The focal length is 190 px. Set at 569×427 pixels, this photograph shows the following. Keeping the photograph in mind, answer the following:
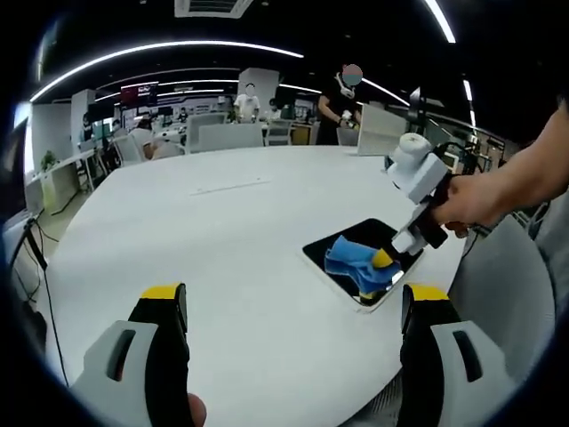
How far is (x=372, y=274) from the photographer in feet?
0.836

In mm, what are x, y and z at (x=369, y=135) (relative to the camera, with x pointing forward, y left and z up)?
(1220, -562, 541)

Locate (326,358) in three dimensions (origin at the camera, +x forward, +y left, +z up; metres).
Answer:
(0.168, -0.040, -0.175)

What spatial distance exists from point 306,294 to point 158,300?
0.728ft

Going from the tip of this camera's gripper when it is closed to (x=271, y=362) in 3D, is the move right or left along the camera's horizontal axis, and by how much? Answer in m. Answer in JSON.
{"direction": "left", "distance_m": 0.021}

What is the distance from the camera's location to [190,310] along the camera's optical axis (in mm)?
209

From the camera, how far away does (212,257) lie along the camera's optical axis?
30.9 centimetres

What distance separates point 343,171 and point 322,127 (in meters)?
1.131

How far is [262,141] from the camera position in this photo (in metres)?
1.321

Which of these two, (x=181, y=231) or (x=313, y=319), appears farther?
(x=181, y=231)

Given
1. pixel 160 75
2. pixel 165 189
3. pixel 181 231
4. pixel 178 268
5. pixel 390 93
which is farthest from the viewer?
pixel 390 93

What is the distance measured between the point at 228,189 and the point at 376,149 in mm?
1226

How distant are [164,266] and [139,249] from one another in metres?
0.100

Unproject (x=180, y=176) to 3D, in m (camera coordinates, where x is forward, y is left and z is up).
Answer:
(0.690, 0.471, 0.141)

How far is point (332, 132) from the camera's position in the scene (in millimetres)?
1767

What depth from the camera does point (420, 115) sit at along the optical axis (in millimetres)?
1591

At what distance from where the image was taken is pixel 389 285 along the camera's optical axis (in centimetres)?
26.3

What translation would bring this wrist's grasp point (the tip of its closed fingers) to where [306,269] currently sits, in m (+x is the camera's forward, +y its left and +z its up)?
(0.177, -0.026, -0.049)

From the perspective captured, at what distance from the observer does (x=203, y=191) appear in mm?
558

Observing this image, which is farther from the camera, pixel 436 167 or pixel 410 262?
pixel 410 262

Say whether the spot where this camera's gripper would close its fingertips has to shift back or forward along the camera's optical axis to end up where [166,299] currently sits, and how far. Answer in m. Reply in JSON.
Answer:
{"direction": "back", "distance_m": 0.052}

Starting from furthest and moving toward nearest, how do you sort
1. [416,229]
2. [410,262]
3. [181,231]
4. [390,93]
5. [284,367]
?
1. [390,93]
2. [181,231]
3. [410,262]
4. [416,229]
5. [284,367]

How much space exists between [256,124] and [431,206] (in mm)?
1295

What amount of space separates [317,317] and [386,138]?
5.070 feet

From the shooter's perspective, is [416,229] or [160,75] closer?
[416,229]

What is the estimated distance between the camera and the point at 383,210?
1.717 feet

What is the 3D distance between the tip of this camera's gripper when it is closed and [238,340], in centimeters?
13.9
